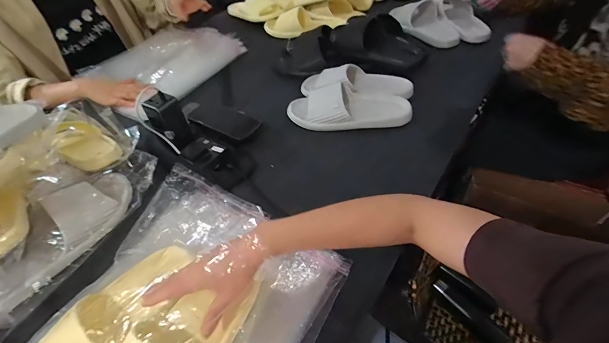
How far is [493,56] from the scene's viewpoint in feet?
2.555

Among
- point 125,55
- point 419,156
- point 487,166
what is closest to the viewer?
point 419,156

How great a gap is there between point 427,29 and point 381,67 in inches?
10.07

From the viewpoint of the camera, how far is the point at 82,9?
98.6 cm

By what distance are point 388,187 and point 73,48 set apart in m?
1.060

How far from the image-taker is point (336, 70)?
2.436ft

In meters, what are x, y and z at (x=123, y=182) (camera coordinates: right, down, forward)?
(-0.348, 0.020, 0.610)

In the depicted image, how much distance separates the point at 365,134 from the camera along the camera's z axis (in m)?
0.732

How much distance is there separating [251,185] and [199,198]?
0.107 metres

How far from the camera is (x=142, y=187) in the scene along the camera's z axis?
2.012ft

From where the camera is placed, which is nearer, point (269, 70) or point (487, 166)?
point (269, 70)

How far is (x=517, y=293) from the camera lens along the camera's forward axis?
0.986ft

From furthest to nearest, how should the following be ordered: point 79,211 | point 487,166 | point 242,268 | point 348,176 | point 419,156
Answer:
point 487,166 > point 348,176 > point 419,156 > point 79,211 > point 242,268

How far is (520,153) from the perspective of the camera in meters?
1.046

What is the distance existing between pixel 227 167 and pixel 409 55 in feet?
1.792

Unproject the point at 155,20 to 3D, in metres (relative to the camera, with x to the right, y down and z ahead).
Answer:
(-0.533, -0.541, 1.123)

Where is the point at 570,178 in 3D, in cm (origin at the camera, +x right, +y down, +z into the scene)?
(90.2, 2.4, 109.8)

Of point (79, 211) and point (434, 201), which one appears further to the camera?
point (79, 211)

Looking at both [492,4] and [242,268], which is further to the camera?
[492,4]

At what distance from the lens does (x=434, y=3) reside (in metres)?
0.940

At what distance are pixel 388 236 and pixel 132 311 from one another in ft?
1.025

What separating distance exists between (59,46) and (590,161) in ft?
5.559

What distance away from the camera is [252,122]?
0.690m
